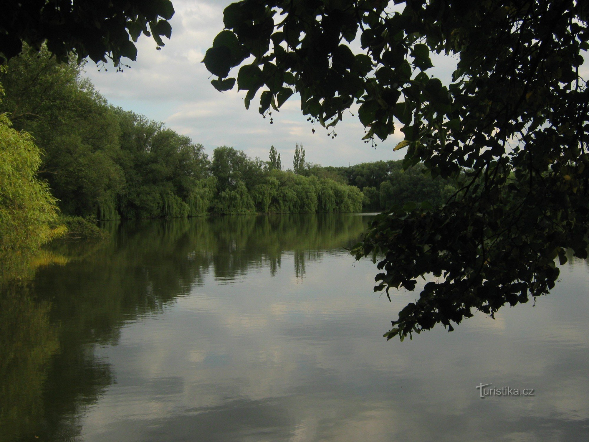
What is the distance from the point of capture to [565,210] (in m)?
2.41

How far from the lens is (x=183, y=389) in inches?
221

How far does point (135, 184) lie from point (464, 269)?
3842 centimetres

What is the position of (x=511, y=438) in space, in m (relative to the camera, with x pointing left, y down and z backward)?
(-2.06, 2.06, -4.72)

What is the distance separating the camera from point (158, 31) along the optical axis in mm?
2475

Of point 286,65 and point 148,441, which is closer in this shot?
point 286,65

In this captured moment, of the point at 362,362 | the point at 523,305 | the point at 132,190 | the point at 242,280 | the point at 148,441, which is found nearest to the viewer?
the point at 148,441

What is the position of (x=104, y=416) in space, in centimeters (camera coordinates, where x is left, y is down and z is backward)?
(192, 197, -500)

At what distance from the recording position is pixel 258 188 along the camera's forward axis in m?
52.1

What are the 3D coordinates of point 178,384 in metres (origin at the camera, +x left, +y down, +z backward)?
(1.35, 1.90, -5.78)

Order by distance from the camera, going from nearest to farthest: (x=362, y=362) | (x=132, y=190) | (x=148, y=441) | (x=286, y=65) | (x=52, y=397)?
1. (x=286, y=65)
2. (x=148, y=441)
3. (x=52, y=397)
4. (x=362, y=362)
5. (x=132, y=190)

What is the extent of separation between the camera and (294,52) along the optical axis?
75.9 inches

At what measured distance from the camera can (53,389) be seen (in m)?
5.62

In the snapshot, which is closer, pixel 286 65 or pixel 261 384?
pixel 286 65

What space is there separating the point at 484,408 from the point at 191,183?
128 feet

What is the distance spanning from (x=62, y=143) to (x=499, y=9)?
22.9 m

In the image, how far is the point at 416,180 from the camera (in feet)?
130

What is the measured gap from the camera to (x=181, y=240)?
22.4 metres

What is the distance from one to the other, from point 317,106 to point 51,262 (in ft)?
47.0

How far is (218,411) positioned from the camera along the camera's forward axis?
5.15 m

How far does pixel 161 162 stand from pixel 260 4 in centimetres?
3942

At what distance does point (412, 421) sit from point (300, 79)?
4134mm

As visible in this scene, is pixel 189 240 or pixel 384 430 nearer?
pixel 384 430
